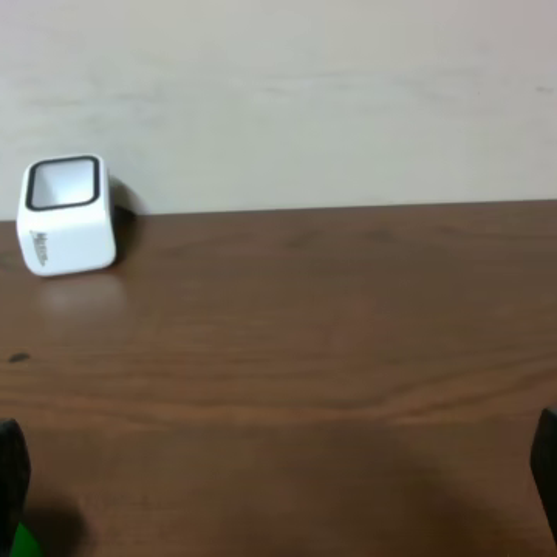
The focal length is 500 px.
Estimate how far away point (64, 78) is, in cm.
53.4
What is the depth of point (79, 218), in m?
0.47
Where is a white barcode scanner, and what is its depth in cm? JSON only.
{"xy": [64, 209], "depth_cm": 47.7}
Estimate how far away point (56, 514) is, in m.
0.27
